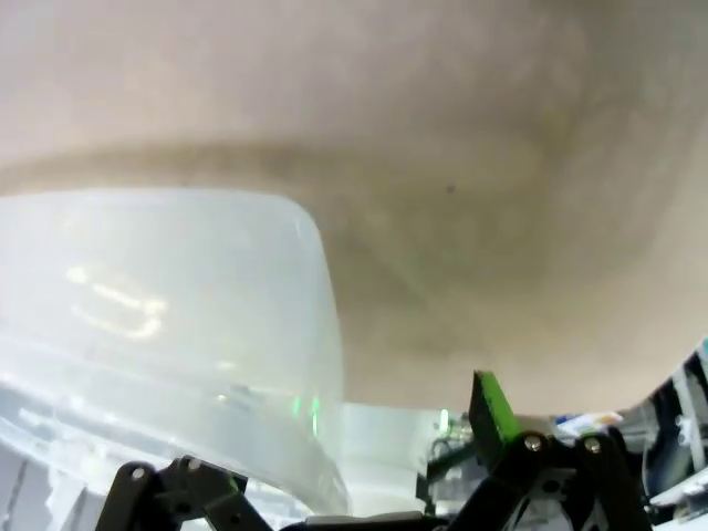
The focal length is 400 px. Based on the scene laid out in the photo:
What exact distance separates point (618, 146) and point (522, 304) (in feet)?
0.290

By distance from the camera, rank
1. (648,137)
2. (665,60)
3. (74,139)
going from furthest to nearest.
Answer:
(74,139), (648,137), (665,60)

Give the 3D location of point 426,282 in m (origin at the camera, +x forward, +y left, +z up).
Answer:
(0.173, -0.031, -0.004)

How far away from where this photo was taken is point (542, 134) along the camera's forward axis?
11.2cm

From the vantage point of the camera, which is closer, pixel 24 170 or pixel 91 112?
pixel 91 112

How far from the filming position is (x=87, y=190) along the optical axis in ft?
0.504

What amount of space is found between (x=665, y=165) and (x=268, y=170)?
14.4cm

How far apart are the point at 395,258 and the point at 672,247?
0.124 m

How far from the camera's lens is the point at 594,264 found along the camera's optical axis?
0.150 m

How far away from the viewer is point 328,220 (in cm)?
15.2

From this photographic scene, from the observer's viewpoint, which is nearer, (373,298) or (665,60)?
(665,60)

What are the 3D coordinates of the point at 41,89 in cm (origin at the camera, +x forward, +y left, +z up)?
(11.3, 12.6, 7.4)

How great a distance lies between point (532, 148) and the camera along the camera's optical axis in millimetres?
117

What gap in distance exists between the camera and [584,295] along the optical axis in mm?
165

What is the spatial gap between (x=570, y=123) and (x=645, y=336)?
0.490 ft

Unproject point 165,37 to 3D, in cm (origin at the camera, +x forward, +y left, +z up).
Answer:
(10.0, 5.9, 7.3)

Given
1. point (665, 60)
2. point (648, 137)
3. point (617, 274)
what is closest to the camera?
point (665, 60)

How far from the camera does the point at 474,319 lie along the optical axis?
0.188m

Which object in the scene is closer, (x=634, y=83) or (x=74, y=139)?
(x=634, y=83)

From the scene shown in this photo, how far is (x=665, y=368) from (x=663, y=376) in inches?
0.50

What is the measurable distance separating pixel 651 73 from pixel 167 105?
15.7cm

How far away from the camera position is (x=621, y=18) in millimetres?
77

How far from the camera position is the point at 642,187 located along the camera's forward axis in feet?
0.385
